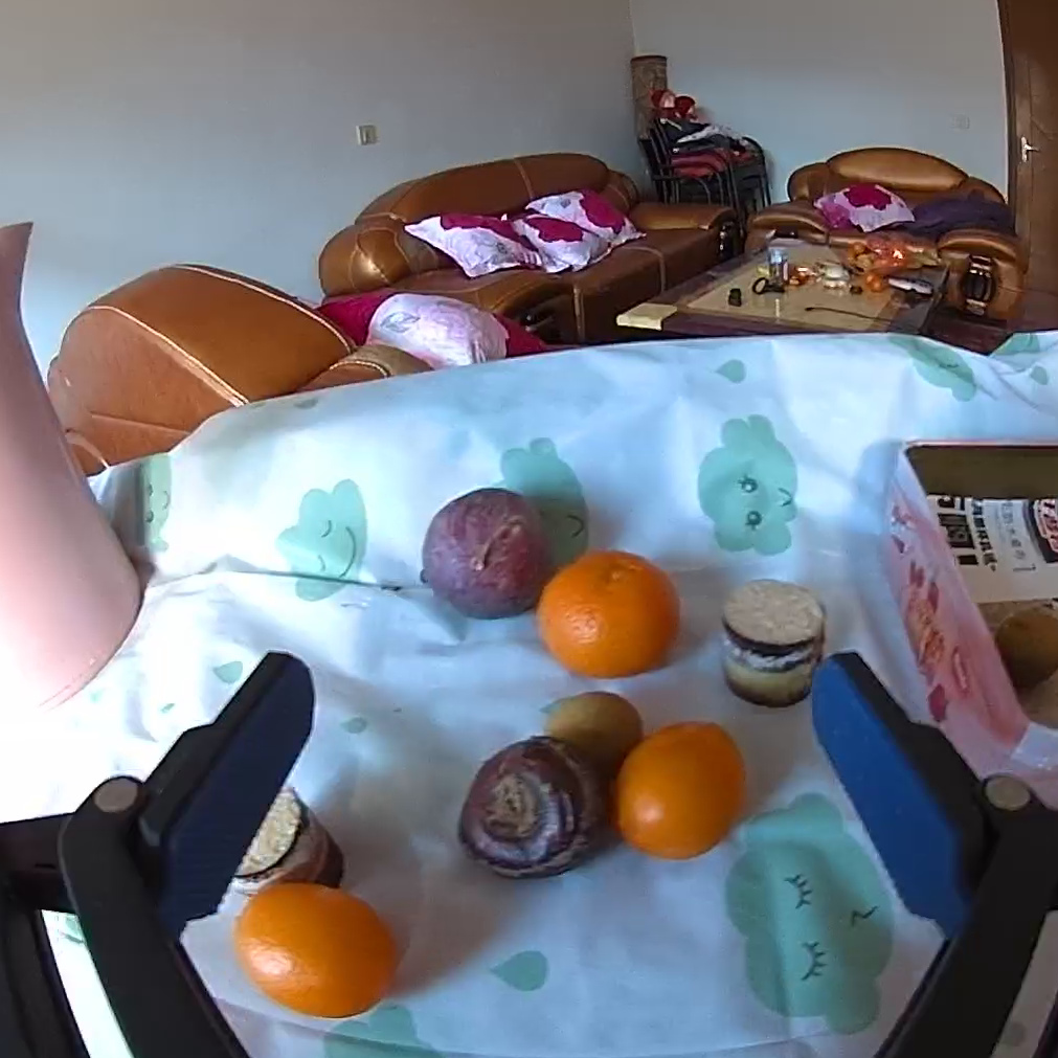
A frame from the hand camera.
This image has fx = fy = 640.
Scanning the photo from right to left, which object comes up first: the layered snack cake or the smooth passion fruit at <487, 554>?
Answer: the layered snack cake
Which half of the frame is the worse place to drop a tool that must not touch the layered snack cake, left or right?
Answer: right
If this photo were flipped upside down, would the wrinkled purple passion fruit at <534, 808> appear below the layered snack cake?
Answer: no
